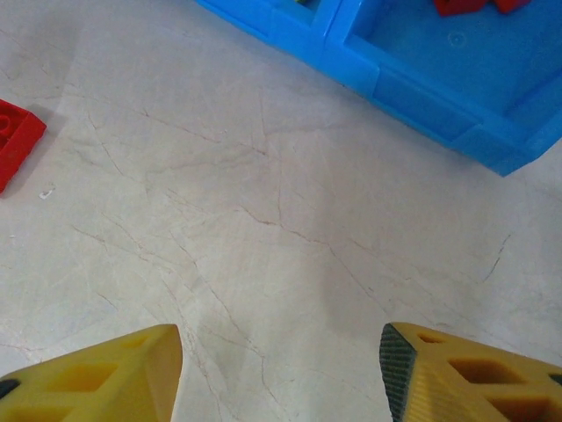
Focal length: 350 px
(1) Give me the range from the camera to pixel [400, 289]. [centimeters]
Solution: ~23.7 cm.
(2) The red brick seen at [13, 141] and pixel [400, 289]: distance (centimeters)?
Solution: ~28.5 cm.
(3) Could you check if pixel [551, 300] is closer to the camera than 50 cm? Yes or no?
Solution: Yes.
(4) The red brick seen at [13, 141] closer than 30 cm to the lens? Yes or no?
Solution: Yes.
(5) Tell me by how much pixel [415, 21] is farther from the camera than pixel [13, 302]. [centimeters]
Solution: ~7.5 cm.
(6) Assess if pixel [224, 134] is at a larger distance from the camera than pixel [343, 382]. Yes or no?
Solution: Yes.
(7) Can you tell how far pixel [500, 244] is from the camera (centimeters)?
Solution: ~24.9 cm.
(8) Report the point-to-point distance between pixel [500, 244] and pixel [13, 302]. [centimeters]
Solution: ~33.8 cm.
